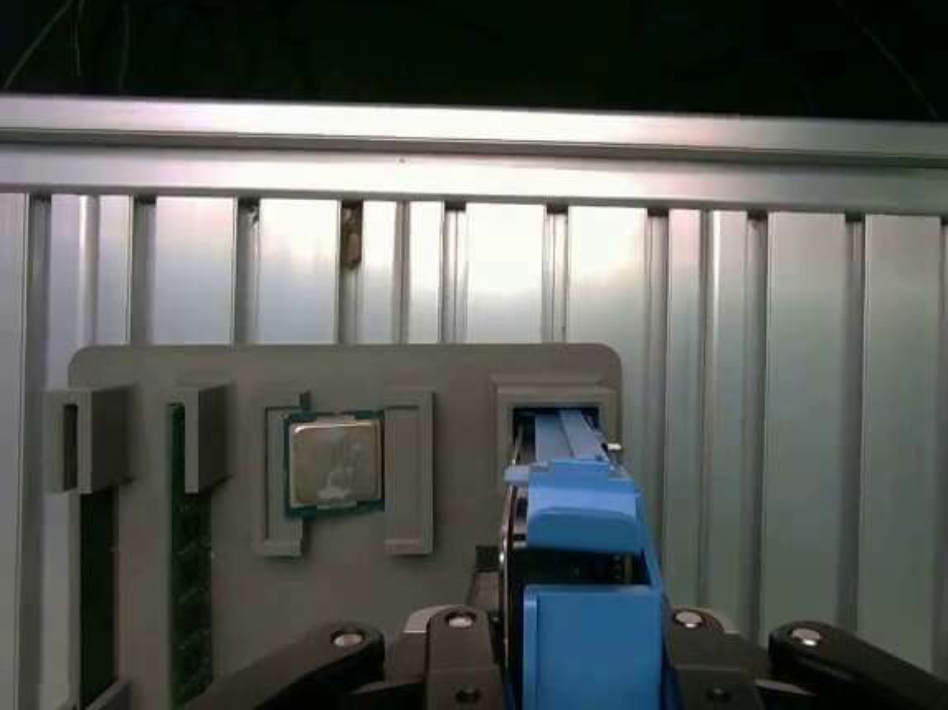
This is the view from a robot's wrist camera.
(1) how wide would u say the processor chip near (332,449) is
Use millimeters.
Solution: approximately 33 millimeters
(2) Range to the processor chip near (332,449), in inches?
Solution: approximately 9.4 inches
